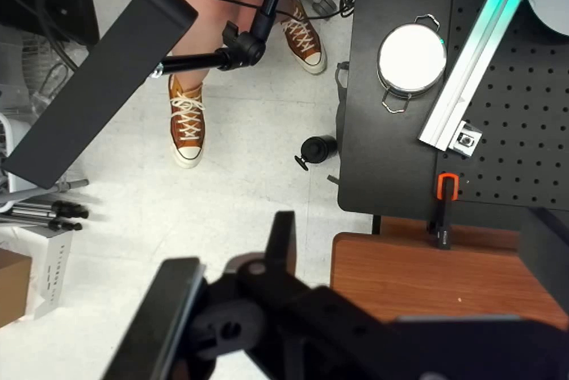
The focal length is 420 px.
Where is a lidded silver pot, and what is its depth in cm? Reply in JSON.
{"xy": [411, 58], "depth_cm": 52.3}
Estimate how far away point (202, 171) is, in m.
1.548
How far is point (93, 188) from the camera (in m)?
1.622
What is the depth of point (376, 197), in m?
0.647
